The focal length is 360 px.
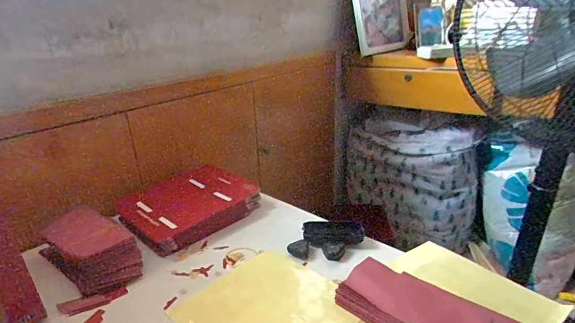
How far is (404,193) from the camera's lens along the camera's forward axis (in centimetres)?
143.6

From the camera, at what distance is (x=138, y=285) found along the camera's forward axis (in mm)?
561

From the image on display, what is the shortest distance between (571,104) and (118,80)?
0.982 m

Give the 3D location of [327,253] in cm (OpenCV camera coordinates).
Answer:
(7.0, 16.8, 64.1)

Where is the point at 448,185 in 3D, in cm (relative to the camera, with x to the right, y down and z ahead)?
(58.6, 9.3, 136.8)

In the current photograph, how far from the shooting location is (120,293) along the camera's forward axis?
54.4cm

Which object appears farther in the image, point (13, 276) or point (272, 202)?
point (272, 202)

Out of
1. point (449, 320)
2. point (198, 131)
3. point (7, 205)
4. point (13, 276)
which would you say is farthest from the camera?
point (198, 131)

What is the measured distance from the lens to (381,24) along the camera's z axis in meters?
1.620

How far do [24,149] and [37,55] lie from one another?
0.595ft

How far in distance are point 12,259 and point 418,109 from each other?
131.8 cm

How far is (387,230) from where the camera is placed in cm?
146.4

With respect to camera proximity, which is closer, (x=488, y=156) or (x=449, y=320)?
(x=449, y=320)

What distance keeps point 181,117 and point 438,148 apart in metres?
0.921

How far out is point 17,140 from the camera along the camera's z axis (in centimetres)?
63.7

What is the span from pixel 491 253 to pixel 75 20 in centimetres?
154.9

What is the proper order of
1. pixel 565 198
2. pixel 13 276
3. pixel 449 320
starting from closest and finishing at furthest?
pixel 449 320
pixel 13 276
pixel 565 198

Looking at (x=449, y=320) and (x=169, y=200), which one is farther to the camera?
(x=169, y=200)

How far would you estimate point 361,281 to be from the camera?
52.3 cm

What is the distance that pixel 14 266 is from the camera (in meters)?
0.545

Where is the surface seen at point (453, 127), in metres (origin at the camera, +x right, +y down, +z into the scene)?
(0.578, -0.115, 1.322)

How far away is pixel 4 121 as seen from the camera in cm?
62.0

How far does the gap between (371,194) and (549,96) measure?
0.746 m
